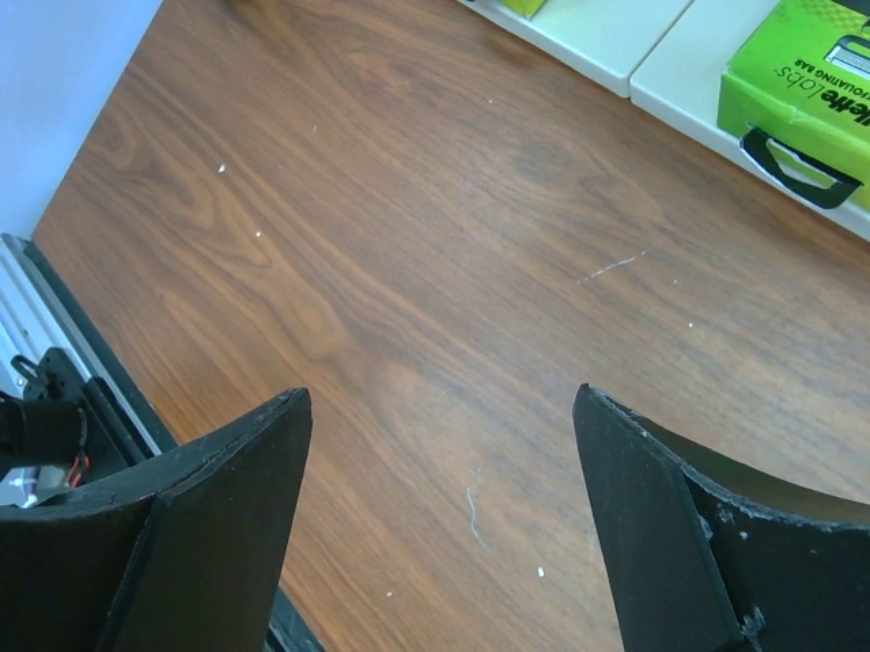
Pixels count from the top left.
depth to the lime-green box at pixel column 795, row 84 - 23.3cm.
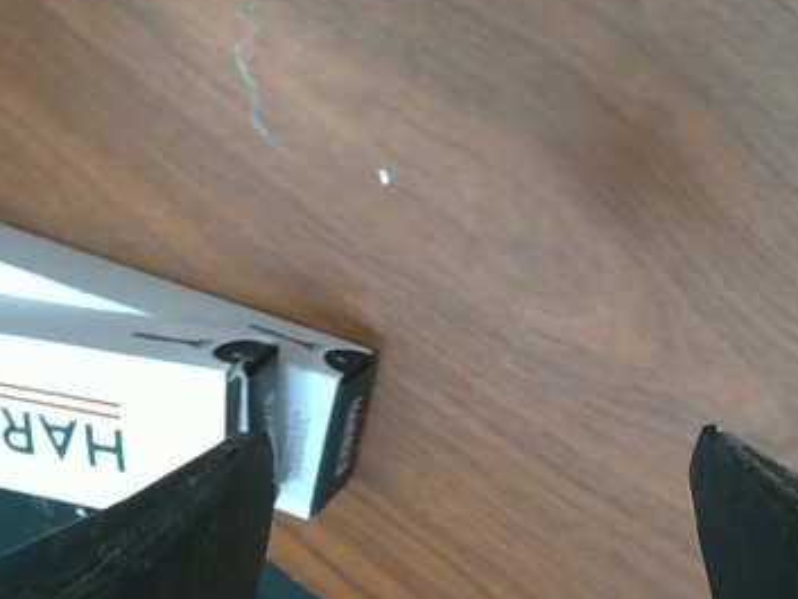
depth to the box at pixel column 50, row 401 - 28.1cm.
